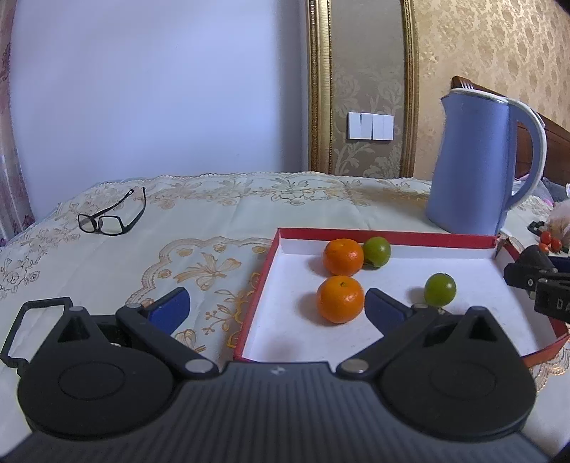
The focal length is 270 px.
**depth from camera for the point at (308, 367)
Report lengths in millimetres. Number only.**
60

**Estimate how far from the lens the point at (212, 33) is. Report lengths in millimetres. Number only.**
700

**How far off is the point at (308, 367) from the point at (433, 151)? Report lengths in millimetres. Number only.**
1106

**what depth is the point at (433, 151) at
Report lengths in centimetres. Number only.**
91

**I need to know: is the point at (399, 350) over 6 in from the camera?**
No

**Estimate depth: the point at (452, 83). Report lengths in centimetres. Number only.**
80

